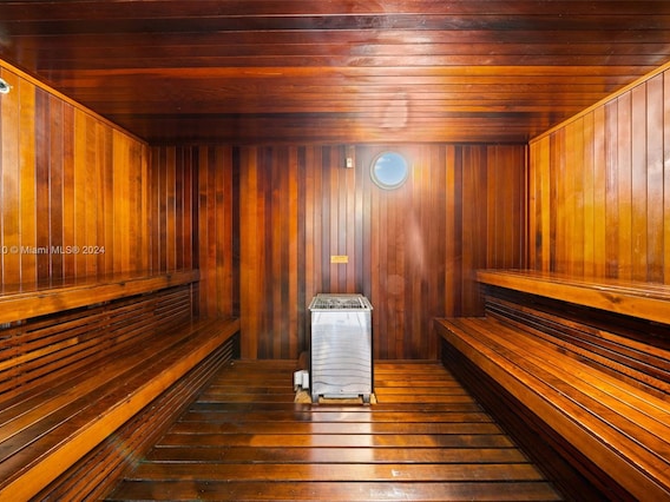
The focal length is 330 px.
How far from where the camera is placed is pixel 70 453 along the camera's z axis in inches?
51.5

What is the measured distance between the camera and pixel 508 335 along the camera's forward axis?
110 inches

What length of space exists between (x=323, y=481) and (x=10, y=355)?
68.2 inches

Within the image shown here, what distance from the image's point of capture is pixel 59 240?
2.38 m

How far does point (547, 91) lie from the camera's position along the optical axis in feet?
7.78

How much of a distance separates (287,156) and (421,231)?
5.54ft

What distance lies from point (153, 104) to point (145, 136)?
875mm

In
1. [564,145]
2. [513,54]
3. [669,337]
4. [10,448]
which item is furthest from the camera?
[564,145]

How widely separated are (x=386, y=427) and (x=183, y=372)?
4.88 ft

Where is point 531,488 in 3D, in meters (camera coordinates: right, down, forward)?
(1.08, 1.31, 1.82)

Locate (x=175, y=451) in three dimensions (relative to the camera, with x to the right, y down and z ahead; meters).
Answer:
(-1.02, 1.28, 2.09)

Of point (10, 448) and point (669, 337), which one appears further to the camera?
point (669, 337)

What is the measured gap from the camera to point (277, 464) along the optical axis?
196 cm

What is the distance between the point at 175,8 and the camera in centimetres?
155

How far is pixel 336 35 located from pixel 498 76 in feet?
3.71

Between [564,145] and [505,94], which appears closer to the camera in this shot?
[505,94]

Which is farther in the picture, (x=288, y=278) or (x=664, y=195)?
(x=288, y=278)

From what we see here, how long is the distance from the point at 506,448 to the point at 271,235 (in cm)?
274

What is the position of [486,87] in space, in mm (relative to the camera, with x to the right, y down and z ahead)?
(1058, -1141, 2311)

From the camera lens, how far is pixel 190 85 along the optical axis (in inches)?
89.8

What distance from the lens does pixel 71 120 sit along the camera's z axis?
97.6 inches

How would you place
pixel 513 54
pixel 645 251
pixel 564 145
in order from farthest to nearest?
pixel 564 145, pixel 645 251, pixel 513 54

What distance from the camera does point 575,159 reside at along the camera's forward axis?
2905 mm
